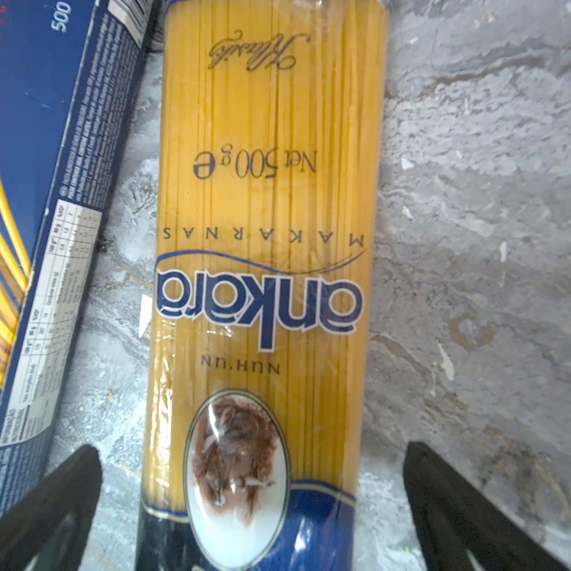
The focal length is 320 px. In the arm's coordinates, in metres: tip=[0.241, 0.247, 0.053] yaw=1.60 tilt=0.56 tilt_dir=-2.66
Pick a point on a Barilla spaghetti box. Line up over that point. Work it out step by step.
Barilla spaghetti box: pixel (45, 58)
Going straight down, the gripper lands at: (252, 452)
Gap right in the image ≈ -0.075 m
Gap up in the image ≈ 0.126 m
Image right, in the arm's axes = (cos(yaw), sin(yaw)) = (cos(1.60), sin(1.60)) = (-0.029, 1.000)
Image up, in the arm's axes = (-sin(yaw), cos(yaw)) = (-1.000, -0.029)
Move = gap right * image right + gap up * image up = -0.075 * (-0.029, 1.000) + 0.126 * (-1.000, -0.029) = (-0.124, -0.079) m
New position = tip + move = (0.241, 0.247) + (-0.124, -0.079) = (0.117, 0.168) m
Distance to move = sqrt((-0.124)^2 + (-0.079)^2) = 0.147 m
Already lined up (within 0.02 m)? 0.147 >= 0.02, so no
